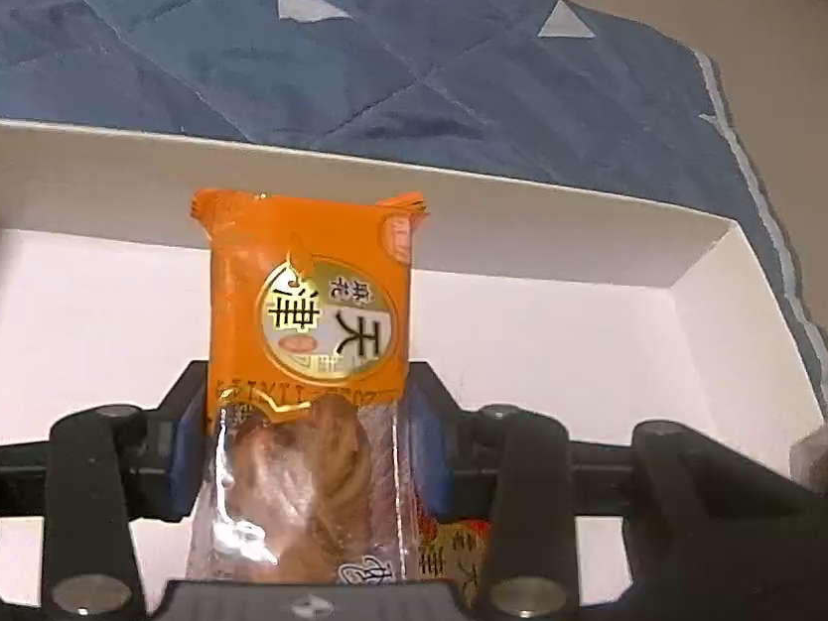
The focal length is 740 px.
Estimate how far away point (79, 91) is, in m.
0.30
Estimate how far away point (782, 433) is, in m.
0.25
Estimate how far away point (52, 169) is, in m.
0.24
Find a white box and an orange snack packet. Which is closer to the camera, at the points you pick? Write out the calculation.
White box: pixel (50, 269), depth ~ 25.0 cm
Orange snack packet: pixel (309, 470), depth ~ 12.6 cm
Comparison: 12.6 < 25.0
Closer: orange snack packet
